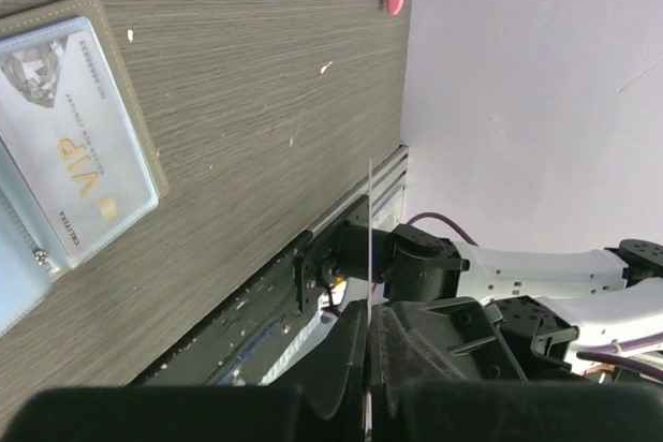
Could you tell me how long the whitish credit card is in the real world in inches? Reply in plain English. Roughly 3.5 inches at its longest.
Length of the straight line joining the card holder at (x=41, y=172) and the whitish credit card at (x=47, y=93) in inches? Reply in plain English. Roughly 1.2 inches.
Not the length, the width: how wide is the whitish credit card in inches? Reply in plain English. The whitish credit card: about 2.1 inches.
